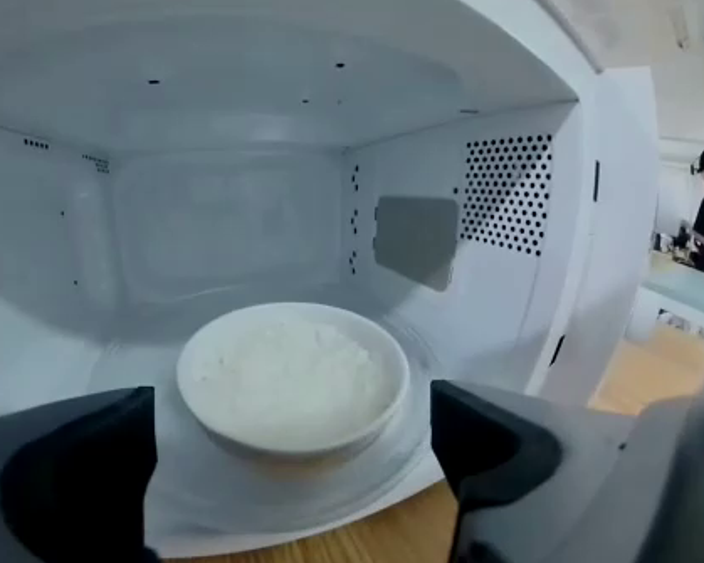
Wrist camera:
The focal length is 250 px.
depth order the surface at <183, 424> vs the surface at <163, 387> - farther: the surface at <163, 387>
depth order the surface at <422, 402> vs the surface at <101, 281> - farther: the surface at <101, 281>
depth order the surface at <254, 489> vs the surface at <489, 254> - farther: the surface at <489, 254>
the surface at <101, 281> distance from the surface at <422, 402>: 0.303 metres
the surface at <242, 214> z distance from camera: 0.257 metres
